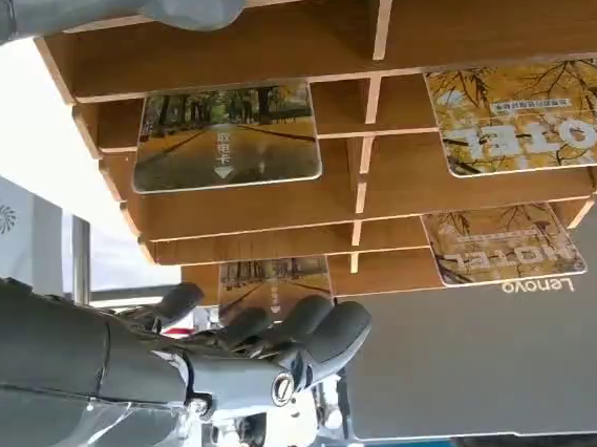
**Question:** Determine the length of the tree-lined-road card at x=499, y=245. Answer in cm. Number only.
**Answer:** 5.5

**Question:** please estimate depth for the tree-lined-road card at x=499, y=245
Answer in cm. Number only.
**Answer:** 18.9

